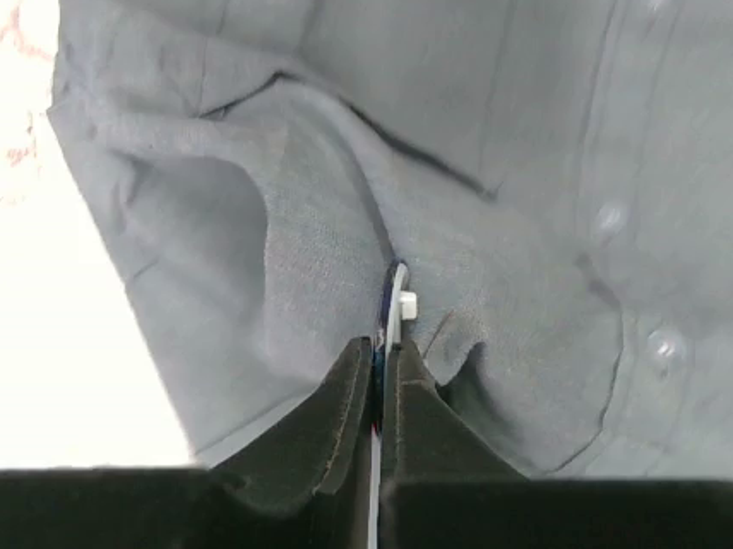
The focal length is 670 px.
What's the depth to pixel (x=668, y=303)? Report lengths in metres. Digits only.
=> 0.263
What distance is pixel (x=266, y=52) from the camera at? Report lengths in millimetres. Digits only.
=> 262
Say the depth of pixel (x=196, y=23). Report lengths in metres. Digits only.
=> 0.275
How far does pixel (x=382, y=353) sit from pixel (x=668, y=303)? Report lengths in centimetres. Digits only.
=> 17.4
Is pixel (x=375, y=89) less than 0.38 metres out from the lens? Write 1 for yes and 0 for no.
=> 1
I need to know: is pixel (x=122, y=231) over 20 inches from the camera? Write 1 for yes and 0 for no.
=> 0
